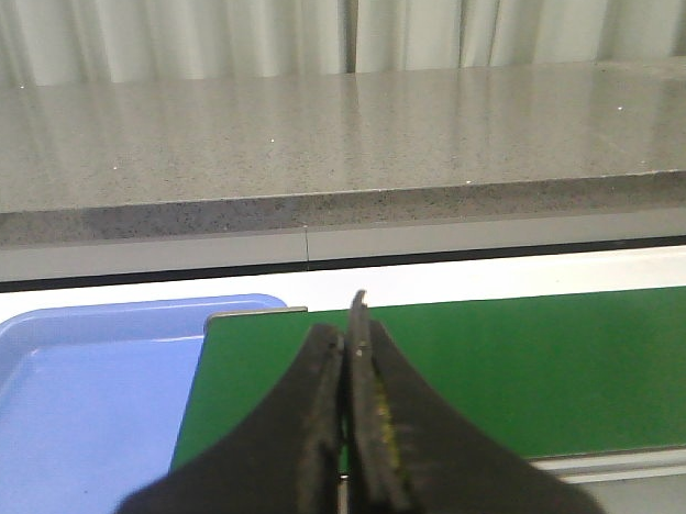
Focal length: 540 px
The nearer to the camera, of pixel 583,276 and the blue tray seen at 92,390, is the blue tray seen at 92,390.
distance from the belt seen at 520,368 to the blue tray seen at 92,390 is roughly 337 mm
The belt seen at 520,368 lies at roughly 360 mm from the camera.
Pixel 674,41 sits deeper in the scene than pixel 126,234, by 536 mm.
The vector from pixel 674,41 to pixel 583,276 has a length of 823 mm.
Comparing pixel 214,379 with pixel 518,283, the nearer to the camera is pixel 214,379.
